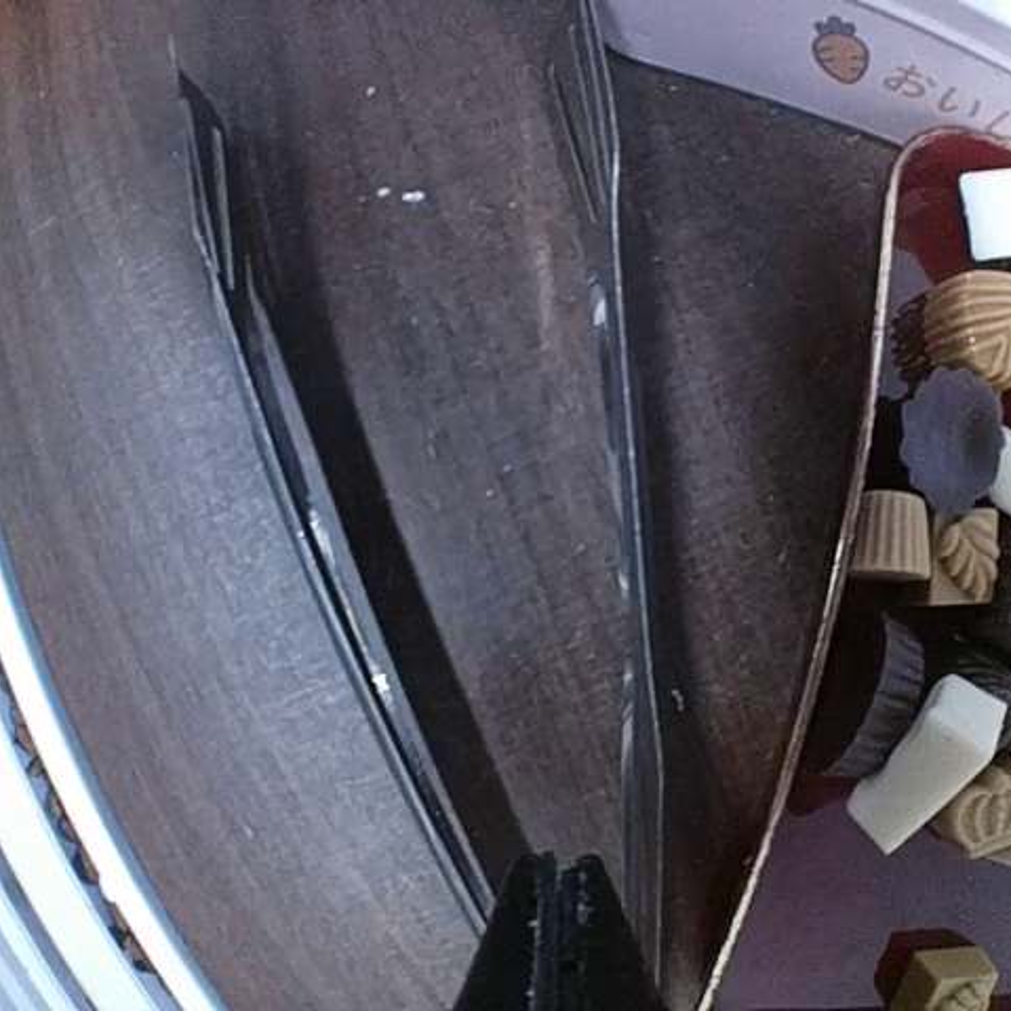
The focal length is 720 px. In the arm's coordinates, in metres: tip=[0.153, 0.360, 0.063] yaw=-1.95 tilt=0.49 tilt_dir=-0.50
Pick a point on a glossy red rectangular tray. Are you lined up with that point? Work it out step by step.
Glossy red rectangular tray: at (824, 904)
Where the gripper would land: (542, 774)
Offset right in the image ~ 0.069 m
Offset up in the image ~ -0.040 m
Image right, in the arm's axes = (cos(yaw), sin(yaw)) = (cos(-1.95), sin(-1.95)) = (-0.370, -0.929)
Image up, in the arm's axes = (-sin(yaw), cos(yaw)) = (0.929, -0.370)
Move = offset right * image right + offset up * image up = 0.069 * (-0.370, -0.929) + (-0.040) * (0.929, -0.370) = (-0.063, -0.049) m
New position = tip + move = (0.153, 0.360) + (-0.063, -0.049) = (0.090, 0.311) m
Distance to move = sqrt((-0.063)**2 + (-0.049)**2) = 0.080 m
Lined up (within 0.02 m)? 0.080 >= 0.02, so no
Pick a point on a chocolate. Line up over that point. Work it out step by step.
Chocolate: at (950, 415)
Where the gripper would land: (542, 774)
Offset right in the image ~ 0.085 m
Offset up in the image ~ 0.074 m
Image right, in the arm's axes = (cos(yaw), sin(yaw)) = (cos(-1.95), sin(-1.95)) = (-0.370, -0.929)
Image up, in the arm's axes = (-sin(yaw), cos(yaw)) = (0.929, -0.370)
Move = offset right * image right + offset up * image up = 0.085 * (-0.370, -0.929) + 0.074 * (0.929, -0.370) = (0.037, -0.106) m
New position = tip + move = (0.153, 0.360) + (0.037, -0.106) = (0.190, 0.254) m
Distance to move = sqrt(0.037**2 + (-0.106)**2) = 0.112 m
Lined up to begin with (within 0.02 m)? 0.112 >= 0.02, so no
